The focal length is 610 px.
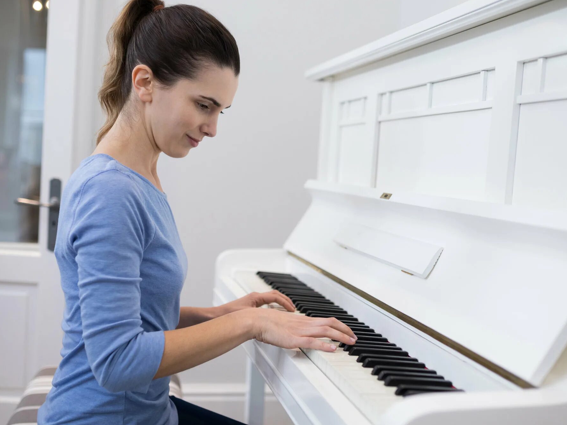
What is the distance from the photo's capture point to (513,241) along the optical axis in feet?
3.44

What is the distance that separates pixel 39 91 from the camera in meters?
2.51

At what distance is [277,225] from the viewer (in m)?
2.72

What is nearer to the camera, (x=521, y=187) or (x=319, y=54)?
(x=521, y=187)

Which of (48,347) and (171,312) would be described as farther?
(48,347)

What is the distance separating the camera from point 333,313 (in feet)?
4.60

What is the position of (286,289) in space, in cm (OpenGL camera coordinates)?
(1, -20, -161)

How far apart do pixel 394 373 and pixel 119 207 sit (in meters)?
0.53

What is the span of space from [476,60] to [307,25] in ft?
5.11

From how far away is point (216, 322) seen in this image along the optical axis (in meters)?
1.10

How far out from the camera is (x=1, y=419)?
2.46 metres

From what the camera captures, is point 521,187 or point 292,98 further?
point 292,98

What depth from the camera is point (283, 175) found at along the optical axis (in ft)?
8.90

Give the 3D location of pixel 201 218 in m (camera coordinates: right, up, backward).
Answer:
(-0.36, -0.03, -2.66)

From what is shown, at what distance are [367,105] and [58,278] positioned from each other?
151 centimetres

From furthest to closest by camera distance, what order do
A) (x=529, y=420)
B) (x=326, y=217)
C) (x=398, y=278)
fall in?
(x=326, y=217)
(x=398, y=278)
(x=529, y=420)

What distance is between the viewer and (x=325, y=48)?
8.87ft

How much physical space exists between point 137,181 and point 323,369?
47 cm

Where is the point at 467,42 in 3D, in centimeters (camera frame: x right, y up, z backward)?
(38, 35, -127)

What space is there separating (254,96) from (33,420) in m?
1.62

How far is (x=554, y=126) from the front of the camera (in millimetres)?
1040

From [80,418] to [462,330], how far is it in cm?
68

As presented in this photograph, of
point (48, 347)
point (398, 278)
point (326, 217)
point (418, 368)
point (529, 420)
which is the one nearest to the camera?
point (529, 420)
